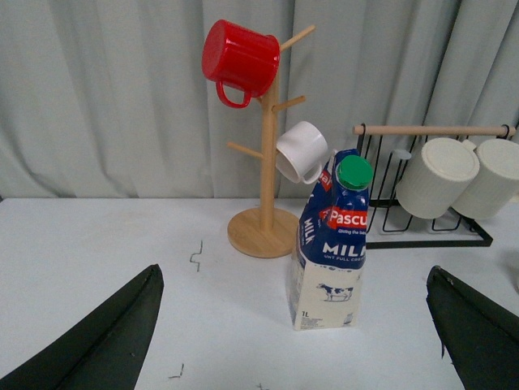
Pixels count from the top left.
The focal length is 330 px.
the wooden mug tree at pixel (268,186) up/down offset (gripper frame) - 154 mm down
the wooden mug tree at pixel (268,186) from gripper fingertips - 381 mm
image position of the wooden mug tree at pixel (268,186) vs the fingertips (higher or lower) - higher
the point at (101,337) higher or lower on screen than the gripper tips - lower
